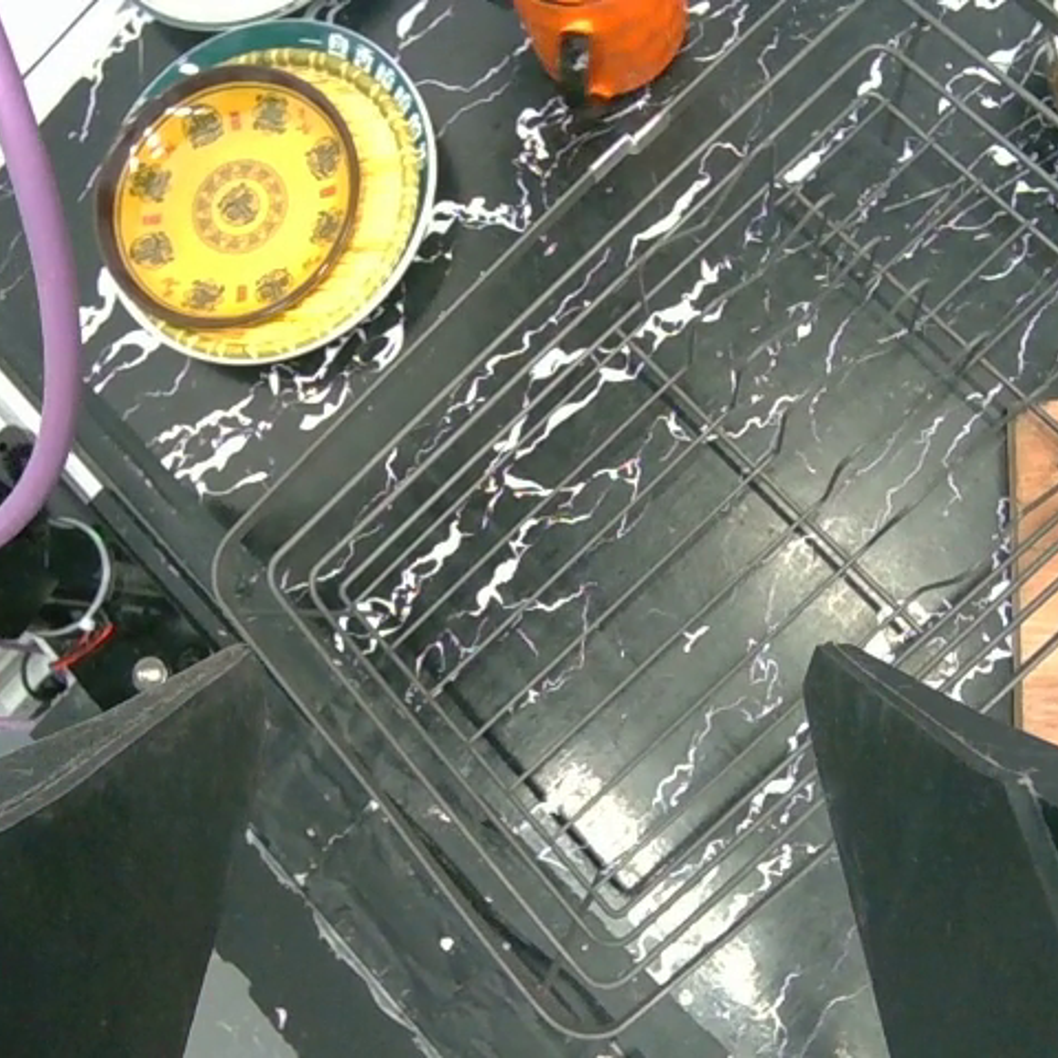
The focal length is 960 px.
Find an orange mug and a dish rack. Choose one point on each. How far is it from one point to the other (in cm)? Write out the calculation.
Orange mug: at (609, 54), depth ≈ 47.6 cm
Dish rack: at (668, 486), depth ≈ 48.3 cm
Difference across the image ≈ 21.8 cm
Depth difference = 48.3 - 47.6 = 0.7 cm
Total distance = √(difference across the image² + depth difference²) = √(21.8² + 0.7²) = 21.8 cm
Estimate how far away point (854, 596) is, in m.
0.46
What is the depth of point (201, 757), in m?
0.12
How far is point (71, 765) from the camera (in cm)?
9.4
